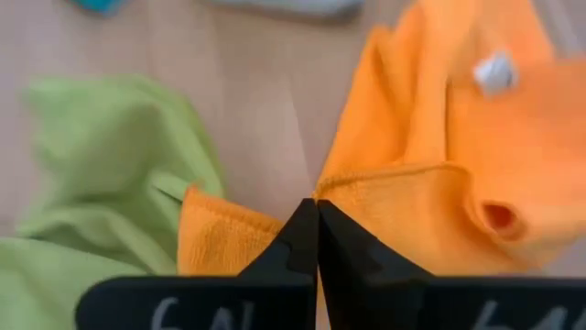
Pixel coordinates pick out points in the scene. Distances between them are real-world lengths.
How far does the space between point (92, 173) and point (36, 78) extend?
0.376ft

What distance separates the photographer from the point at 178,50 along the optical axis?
0.225 m

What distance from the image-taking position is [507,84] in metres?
0.187

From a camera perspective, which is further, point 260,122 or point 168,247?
point 260,122

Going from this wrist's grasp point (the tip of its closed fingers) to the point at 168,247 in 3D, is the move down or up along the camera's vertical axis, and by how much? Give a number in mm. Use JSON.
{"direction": "down", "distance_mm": 29}

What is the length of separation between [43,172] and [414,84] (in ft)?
0.852

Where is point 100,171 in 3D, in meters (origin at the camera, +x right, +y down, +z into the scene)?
(-0.112, 0.004, 0.170)

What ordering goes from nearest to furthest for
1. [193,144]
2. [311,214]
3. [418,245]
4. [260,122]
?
[311,214], [418,245], [193,144], [260,122]

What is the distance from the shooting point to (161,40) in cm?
22.6

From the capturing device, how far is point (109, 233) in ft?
0.542

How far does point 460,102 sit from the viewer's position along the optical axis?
18.8cm

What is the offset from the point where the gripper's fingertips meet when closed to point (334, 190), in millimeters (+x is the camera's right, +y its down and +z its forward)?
(10, -6, 40)

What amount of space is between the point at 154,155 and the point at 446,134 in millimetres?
177

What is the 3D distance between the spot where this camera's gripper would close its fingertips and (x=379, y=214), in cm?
5.4

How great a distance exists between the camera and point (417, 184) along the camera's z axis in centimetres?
15.6

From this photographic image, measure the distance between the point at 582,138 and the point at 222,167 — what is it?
0.706 ft

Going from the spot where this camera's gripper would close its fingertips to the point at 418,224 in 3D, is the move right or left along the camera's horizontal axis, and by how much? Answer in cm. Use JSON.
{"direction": "right", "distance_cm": 5.5}

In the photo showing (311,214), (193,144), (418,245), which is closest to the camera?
(311,214)

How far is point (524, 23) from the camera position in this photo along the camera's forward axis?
20.4 cm

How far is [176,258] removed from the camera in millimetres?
167

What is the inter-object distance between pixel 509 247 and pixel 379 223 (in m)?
0.063

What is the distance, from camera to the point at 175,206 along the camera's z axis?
0.171m

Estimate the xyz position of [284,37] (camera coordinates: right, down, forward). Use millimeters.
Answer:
(-7, -99, 229)

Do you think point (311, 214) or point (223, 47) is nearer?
point (311, 214)

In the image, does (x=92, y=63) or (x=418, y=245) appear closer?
(x=418, y=245)

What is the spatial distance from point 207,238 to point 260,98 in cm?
11.9

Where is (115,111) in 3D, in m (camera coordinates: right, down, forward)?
(-0.103, -0.031, 0.169)
